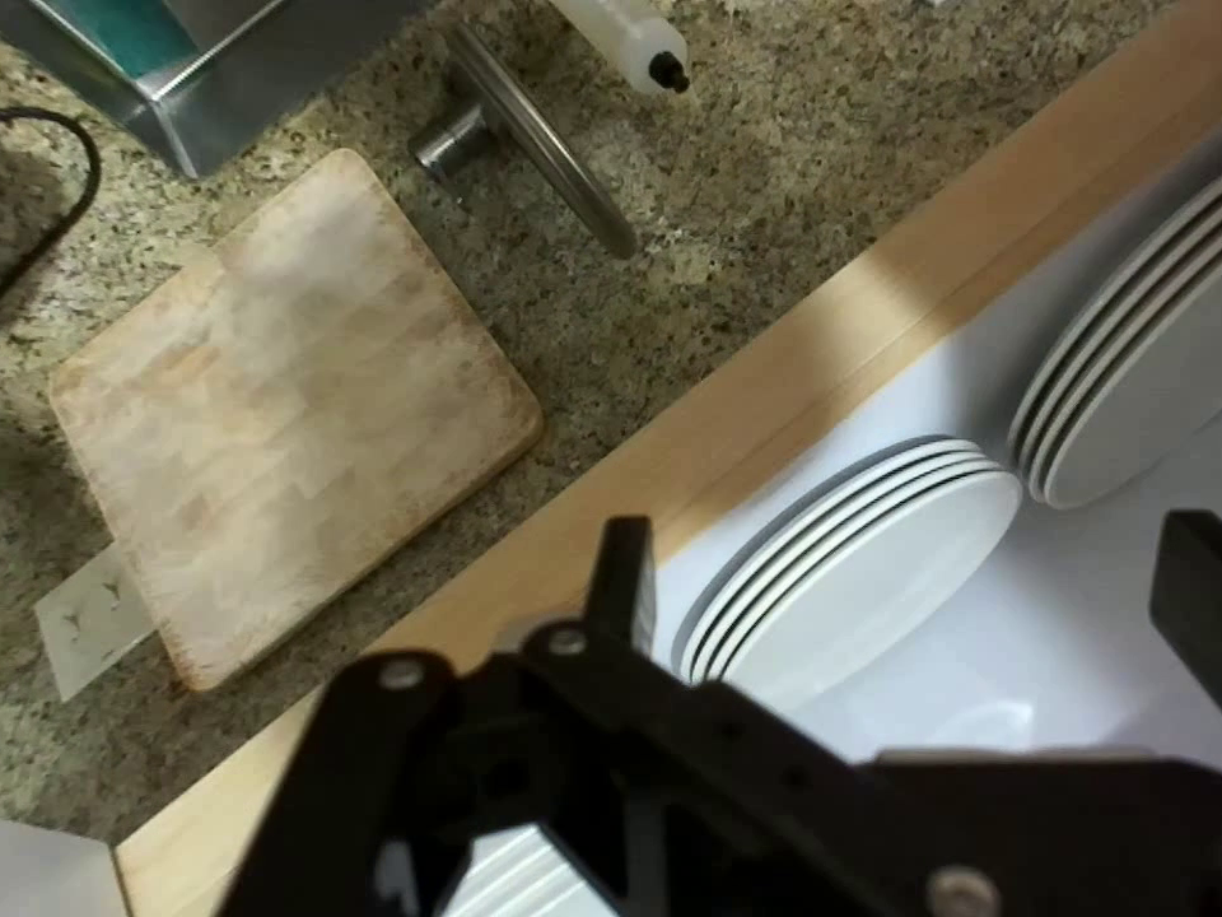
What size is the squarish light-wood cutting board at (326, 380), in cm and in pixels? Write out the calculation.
Actual size ≈ 36.1 cm
Opposite edges: (118, 545), (452, 282)
Apparent size = √((452 − 118)² + (545 − 282)²) = 425 px
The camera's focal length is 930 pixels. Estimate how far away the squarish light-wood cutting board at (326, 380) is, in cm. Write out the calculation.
Distance from the camera = focal length × actual size / apparent size = 930 × 36.1 / 425 = 79.0 cm
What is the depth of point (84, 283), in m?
0.829
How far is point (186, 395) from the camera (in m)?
0.839
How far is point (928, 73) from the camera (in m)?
0.816
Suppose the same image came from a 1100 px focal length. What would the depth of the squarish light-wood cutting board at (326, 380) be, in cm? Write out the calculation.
Distance from the camera = focal length × actual size / apparent size = 1100 × 36.1 / 425 = 93.4 cm
